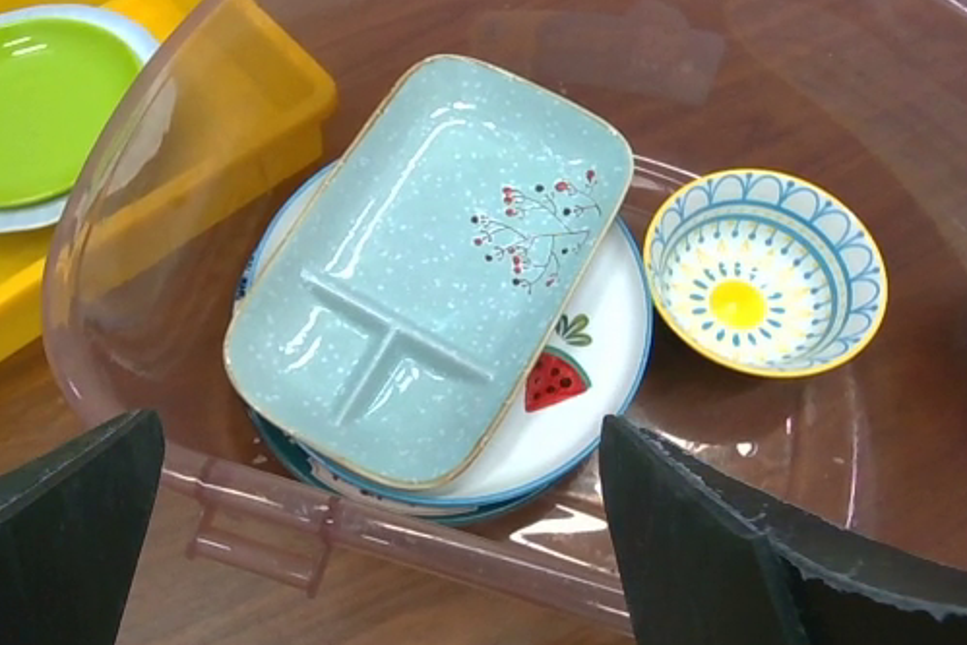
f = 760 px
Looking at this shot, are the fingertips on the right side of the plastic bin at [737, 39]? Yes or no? no
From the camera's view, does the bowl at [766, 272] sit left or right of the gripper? right
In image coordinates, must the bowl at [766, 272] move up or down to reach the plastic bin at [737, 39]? up
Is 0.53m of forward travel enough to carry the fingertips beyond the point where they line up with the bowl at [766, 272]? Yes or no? yes
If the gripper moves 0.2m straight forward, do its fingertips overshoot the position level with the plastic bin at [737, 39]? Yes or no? no
